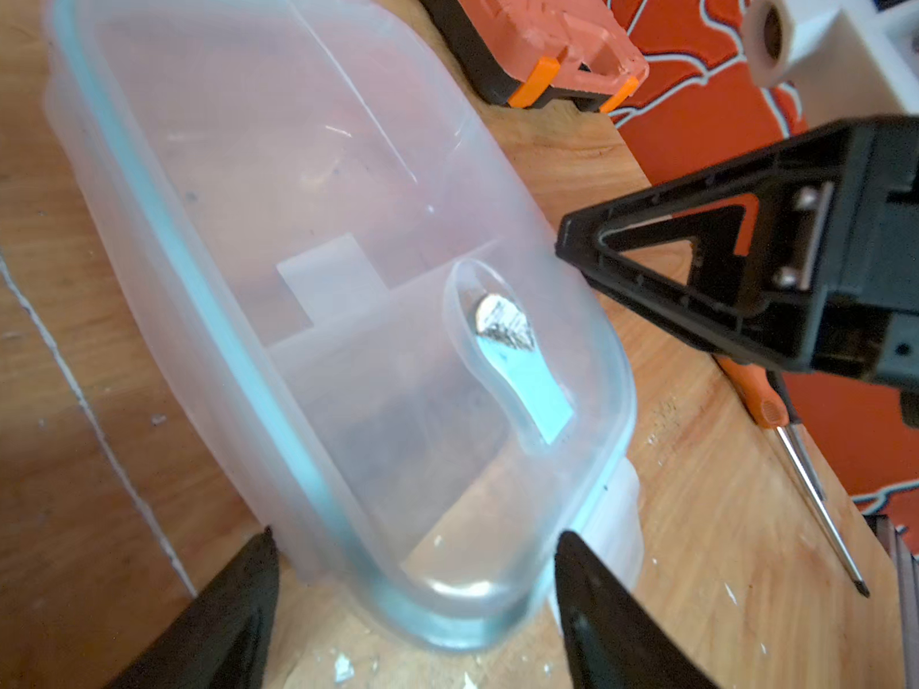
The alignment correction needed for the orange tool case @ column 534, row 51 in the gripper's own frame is 9.0 cm right and 13.3 cm up.
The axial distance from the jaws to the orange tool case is 28.0 cm.
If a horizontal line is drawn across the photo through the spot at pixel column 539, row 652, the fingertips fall above it.
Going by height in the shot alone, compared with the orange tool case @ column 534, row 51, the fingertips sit lower.
